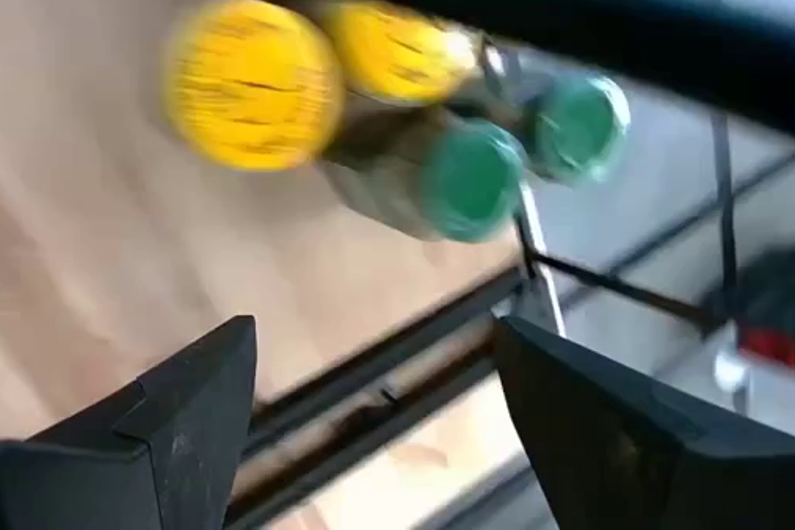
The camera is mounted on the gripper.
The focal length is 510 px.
1. Can you estimate how wide the yellow-lidded jar seen at (253, 90) actually is?
approx. 5.3 cm
2. Could you check which is nearer to the camera, the black rod seen at (295, 410) or the yellow-lidded jar seen at (253, 90)?
the yellow-lidded jar
3. What distance is the green-lidded jar seen at (424, 168) from the camera at?
approx. 17.7 cm
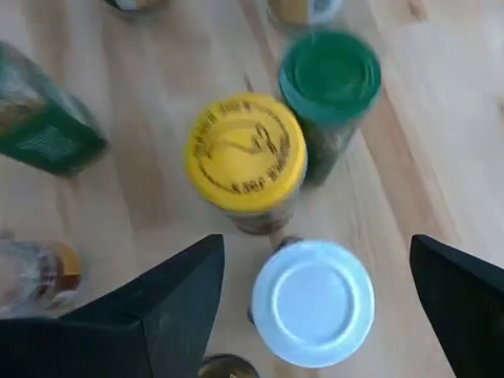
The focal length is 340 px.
4. What distance is the white-lidded jar seen at (312, 308) from the camera at?
approx. 12.3 cm
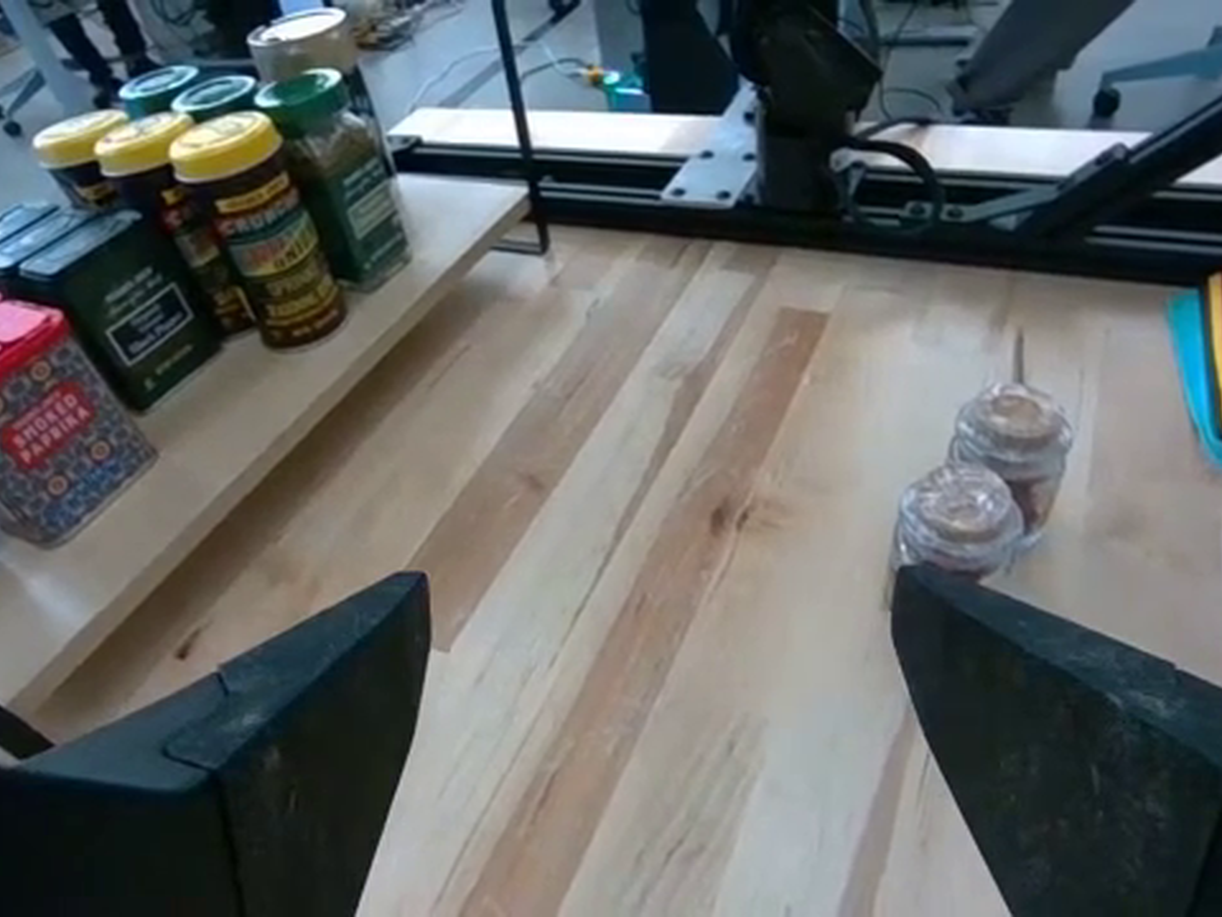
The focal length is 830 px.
5. What distance is the yellow-lidded jar seen at (67, 143) from the camera at?
approx. 40.6 cm
